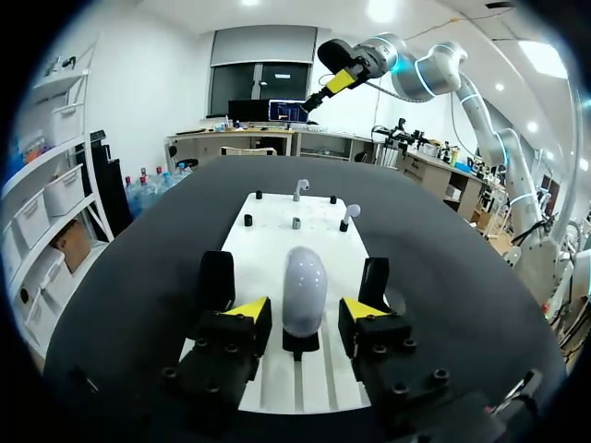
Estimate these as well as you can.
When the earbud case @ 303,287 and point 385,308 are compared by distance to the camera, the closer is the earbud case @ 303,287.
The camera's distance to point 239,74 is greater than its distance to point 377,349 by 202.4 cm.
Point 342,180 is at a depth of 45.3 cm.
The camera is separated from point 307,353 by 11.0 cm.
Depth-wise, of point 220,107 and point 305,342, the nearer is point 305,342.
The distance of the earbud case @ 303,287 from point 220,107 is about 312.4 cm.
